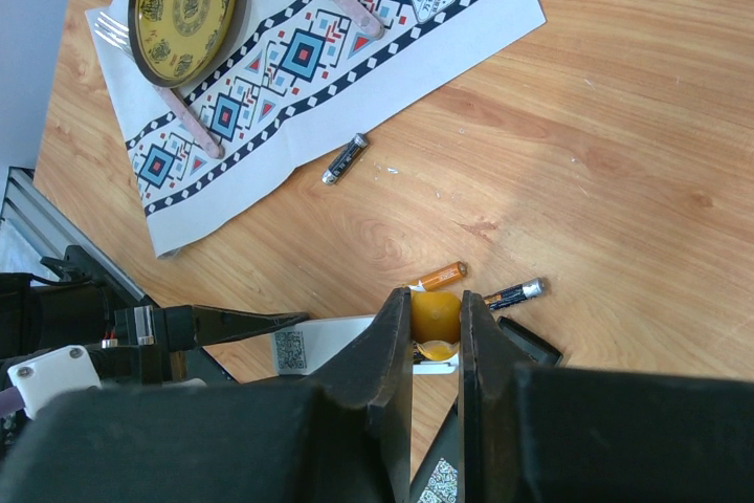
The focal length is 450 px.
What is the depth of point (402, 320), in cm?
11.5
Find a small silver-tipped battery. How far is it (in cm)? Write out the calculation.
Location: (354, 149)
Endpoints: (325, 182), (364, 137)
Size in the image = √((364 − 325)² + (182 − 137)²) = 60 px
Real size ≈ 4.2 cm
Depth = focal length × real size / size in the image = 450 × 4.2 / 60 = 31.5 cm
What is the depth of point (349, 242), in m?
0.310
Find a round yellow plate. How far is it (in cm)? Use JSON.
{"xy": [178, 26], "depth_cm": 39.8}
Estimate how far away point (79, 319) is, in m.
0.412
